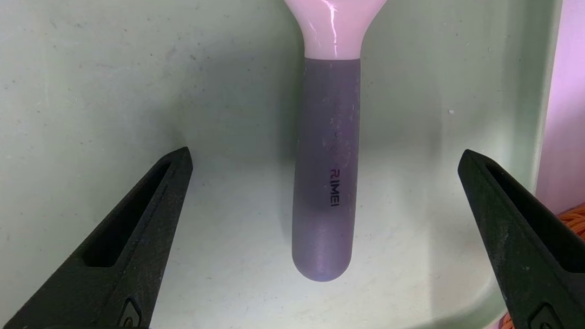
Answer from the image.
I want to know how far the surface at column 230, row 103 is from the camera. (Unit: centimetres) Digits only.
10.5
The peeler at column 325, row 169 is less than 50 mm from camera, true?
no
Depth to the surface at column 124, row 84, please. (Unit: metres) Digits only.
0.098
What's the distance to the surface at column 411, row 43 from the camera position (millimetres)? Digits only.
106
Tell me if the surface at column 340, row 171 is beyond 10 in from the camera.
no
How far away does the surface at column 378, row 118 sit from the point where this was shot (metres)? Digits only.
0.115
